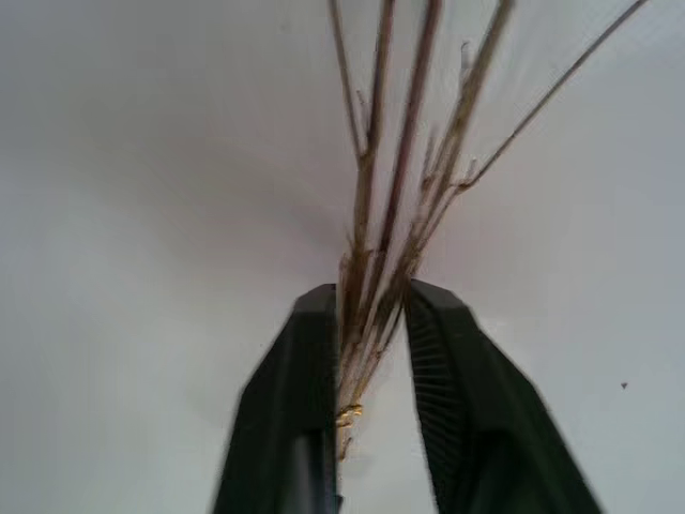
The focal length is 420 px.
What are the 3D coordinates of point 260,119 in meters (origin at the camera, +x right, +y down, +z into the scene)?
(-0.018, -0.032, 0.101)

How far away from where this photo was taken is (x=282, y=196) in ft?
0.344

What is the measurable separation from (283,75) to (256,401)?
7.0 cm

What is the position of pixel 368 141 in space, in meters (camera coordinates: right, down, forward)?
(0.007, -0.025, 0.094)

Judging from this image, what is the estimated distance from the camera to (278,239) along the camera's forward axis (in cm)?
10.7

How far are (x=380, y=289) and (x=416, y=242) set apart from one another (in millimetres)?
14

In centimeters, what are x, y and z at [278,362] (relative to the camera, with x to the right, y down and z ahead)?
(-0.9, 1.8, 7.0)

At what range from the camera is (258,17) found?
3.67 inches

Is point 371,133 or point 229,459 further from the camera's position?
point 371,133

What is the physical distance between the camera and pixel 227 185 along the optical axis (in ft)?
0.350

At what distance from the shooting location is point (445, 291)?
0.085 m

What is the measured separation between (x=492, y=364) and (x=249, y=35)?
0.277ft

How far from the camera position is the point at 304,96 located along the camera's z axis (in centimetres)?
9.6

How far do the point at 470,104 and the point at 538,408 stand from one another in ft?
0.192

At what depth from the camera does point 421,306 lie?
0.270 ft

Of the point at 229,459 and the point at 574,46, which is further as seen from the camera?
the point at 574,46

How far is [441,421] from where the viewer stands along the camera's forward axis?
0.233 feet

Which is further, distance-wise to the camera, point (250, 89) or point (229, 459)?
point (250, 89)

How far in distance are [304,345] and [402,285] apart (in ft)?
0.114

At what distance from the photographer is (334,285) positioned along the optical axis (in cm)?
8.7

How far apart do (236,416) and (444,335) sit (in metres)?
0.037
